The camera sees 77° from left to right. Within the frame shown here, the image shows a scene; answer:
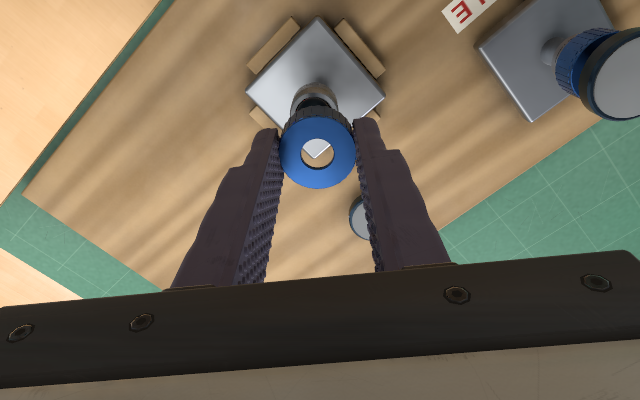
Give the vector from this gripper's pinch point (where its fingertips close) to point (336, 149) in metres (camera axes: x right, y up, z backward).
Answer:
(0.009, -0.004, 0.014)

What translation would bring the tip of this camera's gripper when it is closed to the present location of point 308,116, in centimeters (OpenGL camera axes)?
(-0.4, 1.0, 2.1)

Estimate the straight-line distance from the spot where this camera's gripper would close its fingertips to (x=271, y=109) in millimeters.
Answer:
103

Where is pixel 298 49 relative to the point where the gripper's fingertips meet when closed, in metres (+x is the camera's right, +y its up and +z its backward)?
(-0.014, 0.075, -0.068)

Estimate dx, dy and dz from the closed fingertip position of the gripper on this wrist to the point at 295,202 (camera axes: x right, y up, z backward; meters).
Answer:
(-0.020, -0.030, -0.144)

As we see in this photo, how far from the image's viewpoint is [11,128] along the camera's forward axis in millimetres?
1218

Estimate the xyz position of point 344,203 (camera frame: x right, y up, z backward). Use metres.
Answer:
(0.021, -0.003, -0.351)

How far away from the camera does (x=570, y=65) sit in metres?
0.225

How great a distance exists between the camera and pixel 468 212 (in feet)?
1.209

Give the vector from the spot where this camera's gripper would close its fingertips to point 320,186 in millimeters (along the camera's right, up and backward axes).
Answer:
(1, -21, 4)

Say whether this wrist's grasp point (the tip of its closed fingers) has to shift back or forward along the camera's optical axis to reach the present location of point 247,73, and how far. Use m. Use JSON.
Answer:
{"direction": "forward", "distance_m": 0.090}

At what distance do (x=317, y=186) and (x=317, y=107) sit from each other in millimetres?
39

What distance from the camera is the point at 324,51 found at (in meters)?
0.275

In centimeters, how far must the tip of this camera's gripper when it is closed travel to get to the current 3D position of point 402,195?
8.9

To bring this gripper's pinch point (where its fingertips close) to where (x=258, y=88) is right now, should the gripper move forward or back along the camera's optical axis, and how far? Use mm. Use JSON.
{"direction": "forward", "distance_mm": 81}

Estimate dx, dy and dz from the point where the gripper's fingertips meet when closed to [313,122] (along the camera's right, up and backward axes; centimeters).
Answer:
(-0.2, 0.8, 2.0)

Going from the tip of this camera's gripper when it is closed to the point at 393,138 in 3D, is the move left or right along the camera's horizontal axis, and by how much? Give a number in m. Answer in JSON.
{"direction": "right", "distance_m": 0.060}

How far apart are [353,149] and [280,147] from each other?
35mm

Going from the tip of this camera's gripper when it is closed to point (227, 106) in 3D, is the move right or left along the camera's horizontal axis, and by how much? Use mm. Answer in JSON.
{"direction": "left", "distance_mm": 70}

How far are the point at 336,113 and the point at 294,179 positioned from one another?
0.039 meters
